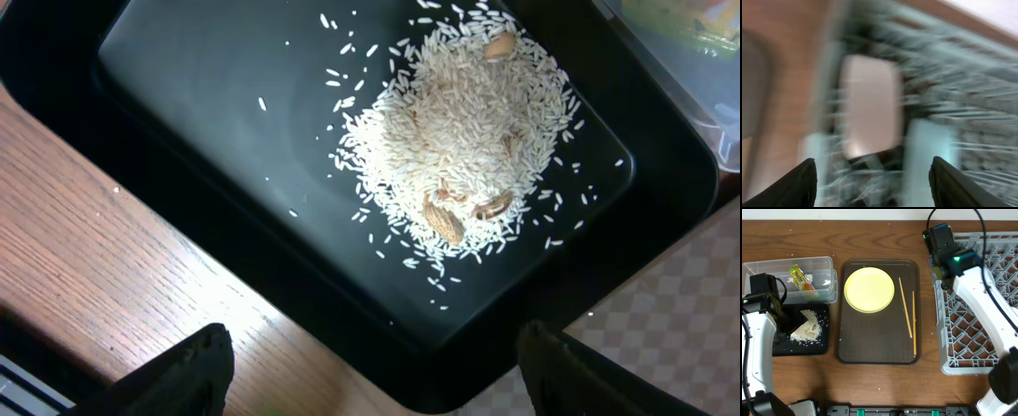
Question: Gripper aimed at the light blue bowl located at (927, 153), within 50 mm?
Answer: no

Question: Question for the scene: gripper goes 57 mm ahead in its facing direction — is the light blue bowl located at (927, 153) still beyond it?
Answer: yes

